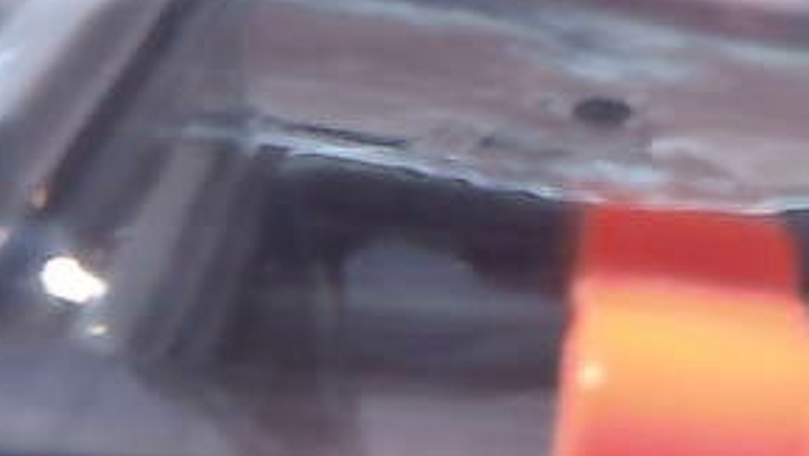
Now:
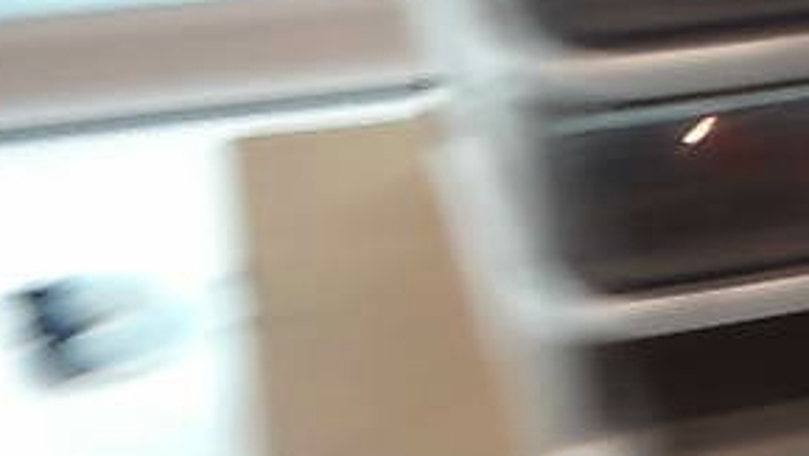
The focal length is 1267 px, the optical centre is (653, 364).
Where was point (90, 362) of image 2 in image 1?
out of view
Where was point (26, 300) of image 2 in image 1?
out of view
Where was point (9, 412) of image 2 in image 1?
out of view
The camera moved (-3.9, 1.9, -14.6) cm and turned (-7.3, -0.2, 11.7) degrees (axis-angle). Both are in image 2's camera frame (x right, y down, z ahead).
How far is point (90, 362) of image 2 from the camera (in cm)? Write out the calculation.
In image 1: out of view, so can't triangulate
Estimated depth ≈ 45.7 cm
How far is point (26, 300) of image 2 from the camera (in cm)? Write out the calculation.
In image 1: out of view, so can't triangulate
Estimated depth ≈ 48.9 cm
